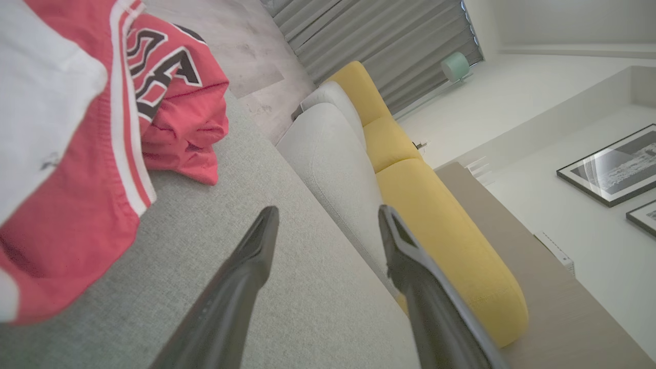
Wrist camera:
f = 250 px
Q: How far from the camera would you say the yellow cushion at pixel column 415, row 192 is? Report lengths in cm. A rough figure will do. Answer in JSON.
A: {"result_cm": 133}
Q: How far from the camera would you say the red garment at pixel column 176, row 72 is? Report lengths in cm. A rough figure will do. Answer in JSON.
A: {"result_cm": 17}
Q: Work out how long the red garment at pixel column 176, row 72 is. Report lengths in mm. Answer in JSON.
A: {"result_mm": 101}
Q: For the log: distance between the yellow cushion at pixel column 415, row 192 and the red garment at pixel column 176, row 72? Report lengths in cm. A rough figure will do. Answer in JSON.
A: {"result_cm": 130}
